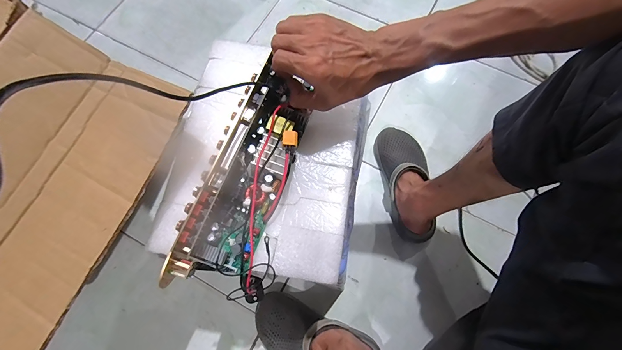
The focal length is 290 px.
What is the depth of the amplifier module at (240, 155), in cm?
31.4
